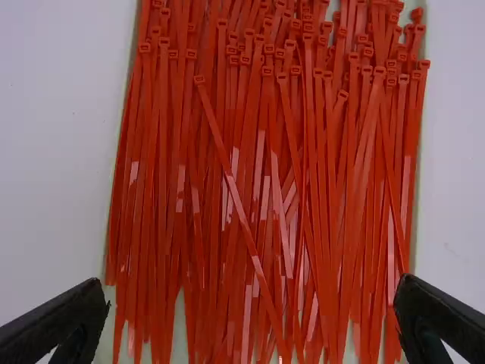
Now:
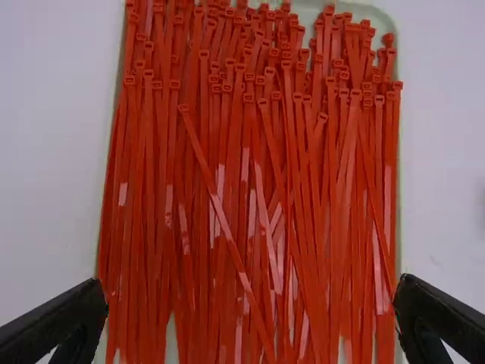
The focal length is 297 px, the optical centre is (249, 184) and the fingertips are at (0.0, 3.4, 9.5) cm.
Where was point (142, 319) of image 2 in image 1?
[151, 294]
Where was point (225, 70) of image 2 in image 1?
[244, 41]
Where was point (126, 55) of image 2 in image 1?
[142, 21]
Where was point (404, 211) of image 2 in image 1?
[422, 197]
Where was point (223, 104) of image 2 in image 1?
[240, 77]
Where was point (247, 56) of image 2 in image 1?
[267, 27]
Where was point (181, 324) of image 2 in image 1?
[190, 300]
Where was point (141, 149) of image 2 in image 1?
[154, 124]
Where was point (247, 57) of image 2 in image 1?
[267, 29]
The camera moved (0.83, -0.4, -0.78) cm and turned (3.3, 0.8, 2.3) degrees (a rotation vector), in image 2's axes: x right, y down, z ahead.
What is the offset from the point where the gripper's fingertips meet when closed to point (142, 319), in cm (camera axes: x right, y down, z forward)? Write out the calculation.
In image 1: (151, 294)
Lens distortion: small
Without the rotation = (151, 294) rotated by (-3.3, -0.8, -2.3) degrees = (149, 319)
Shift in x = 149 - 142 = 7 px, too small to triangulate
Estimated depth ~ 23.2 cm
Right of the camera ~ -8.5 cm
Down from the camera ~ 10.6 cm
From the fingertips = (right, down, depth) - fingertips = (-8.5, 10.6, 23.2) - (0.0, 3.4, 9.5) = (-8.5, 7.2, 13.7) cm
Between the fingers? no
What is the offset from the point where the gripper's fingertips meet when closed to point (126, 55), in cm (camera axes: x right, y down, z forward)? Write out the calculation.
In image 1: (142, 21)
Lens distortion: small
Without the rotation = (142, 21) rotated by (-3.3, -0.8, -2.3) degrees = (134, 46)
Shift in y = 46 - 55 = -9 px, too small to triangulate
Estimated depth ~ 25.1 cm
Right of the camera = (x - centre x) * depth / focal length = (126 - 249) * 25.1 / 297 = -10.4 cm
Down from the camera = (y - centre y) * depth / focal length = (55 - 184) * 25.1 / 297 = -10.9 cm
From the fingertips = (right, down, depth) - fingertips = (-10.4, -10.9, 25.1) - (0.0, 3.4, 9.5) = (-10.4, -14.3, 15.6) cm
Between the fingers? no
